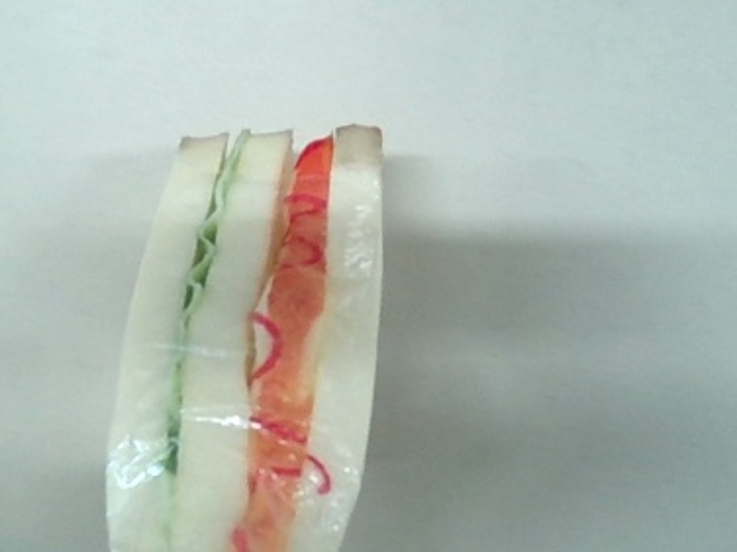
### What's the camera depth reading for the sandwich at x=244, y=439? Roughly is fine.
0.12 m

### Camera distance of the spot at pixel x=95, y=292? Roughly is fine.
0.22 m

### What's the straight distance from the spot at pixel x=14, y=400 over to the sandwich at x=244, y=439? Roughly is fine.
0.14 m

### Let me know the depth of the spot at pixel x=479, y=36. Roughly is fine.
0.22 m

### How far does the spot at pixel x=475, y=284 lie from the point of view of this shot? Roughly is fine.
0.23 m

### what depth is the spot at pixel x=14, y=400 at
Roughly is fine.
0.22 m

